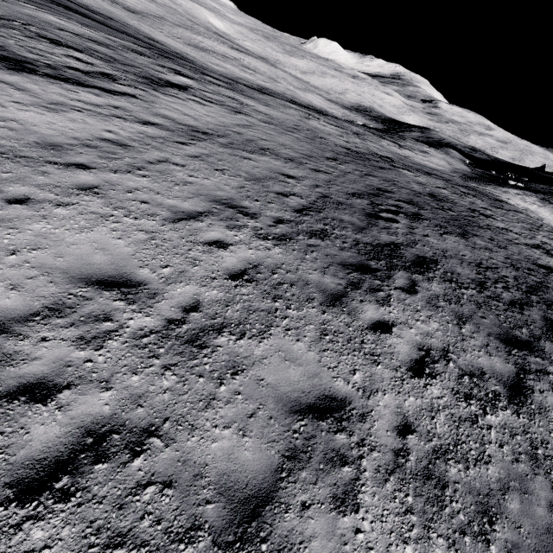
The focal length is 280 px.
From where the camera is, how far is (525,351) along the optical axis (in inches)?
265

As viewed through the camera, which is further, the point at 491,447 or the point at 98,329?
the point at 491,447

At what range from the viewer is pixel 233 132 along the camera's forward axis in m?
13.1

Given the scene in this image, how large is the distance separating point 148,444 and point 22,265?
3.62 meters

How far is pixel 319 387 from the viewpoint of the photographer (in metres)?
4.62

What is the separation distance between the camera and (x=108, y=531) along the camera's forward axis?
9.08ft

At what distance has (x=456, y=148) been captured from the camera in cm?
7431

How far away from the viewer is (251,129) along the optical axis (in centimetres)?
1455

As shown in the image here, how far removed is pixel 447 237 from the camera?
1125 cm

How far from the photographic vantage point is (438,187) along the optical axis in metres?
18.3

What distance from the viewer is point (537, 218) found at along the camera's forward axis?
87.5 ft

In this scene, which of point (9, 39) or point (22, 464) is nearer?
point (22, 464)

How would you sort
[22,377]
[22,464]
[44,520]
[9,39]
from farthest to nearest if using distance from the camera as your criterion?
[9,39], [22,377], [22,464], [44,520]

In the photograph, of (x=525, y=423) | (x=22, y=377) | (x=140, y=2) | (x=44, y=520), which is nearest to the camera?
(x=44, y=520)

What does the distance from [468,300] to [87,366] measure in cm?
904

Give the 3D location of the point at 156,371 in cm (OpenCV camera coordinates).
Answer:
(-176, 140, 406)

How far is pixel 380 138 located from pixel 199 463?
113 ft

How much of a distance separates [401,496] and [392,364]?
2123 mm

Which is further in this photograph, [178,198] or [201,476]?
[178,198]

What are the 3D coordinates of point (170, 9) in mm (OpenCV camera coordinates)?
(-30123, -75860, 78688)

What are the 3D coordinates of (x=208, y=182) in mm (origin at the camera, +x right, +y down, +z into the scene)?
(-2095, -2895, 8539)

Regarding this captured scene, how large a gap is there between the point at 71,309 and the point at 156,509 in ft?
10.0

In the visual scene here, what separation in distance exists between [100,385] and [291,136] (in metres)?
16.1
